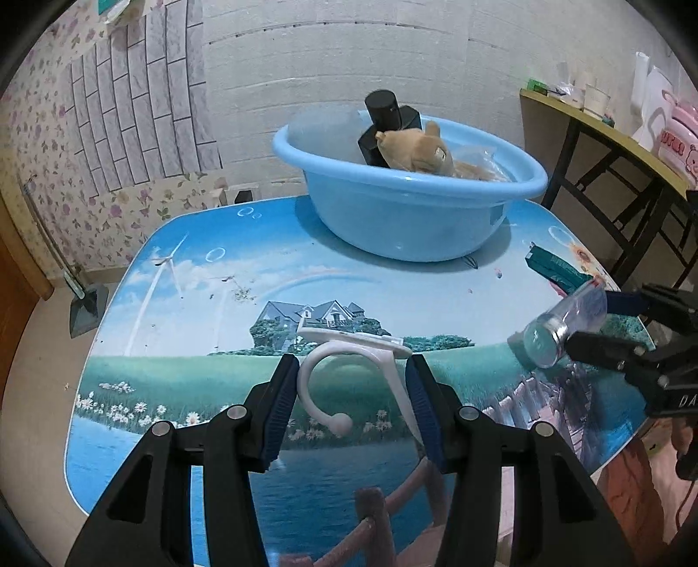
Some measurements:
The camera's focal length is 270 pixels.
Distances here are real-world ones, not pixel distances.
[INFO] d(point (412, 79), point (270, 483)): 79.8 centimeters
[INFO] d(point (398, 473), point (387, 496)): 1.4 centimeters
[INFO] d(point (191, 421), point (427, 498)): 14.1 centimeters
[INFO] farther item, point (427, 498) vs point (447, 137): point (447, 137)
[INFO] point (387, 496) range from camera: 10.5 centimeters
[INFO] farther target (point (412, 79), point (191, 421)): point (412, 79)
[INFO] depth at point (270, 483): 10.9 centimeters
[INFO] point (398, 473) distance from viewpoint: 11.4 centimeters
